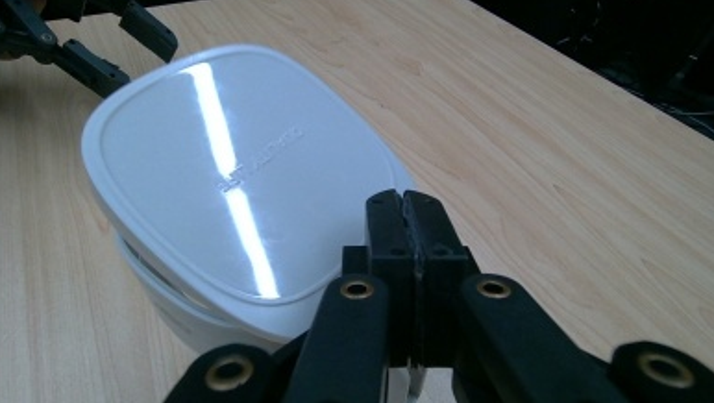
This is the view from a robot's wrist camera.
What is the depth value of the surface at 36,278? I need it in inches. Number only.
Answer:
8.9
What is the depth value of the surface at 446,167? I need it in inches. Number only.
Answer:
12.2
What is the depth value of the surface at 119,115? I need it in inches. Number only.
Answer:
4.6
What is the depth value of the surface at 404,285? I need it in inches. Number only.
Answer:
3.1
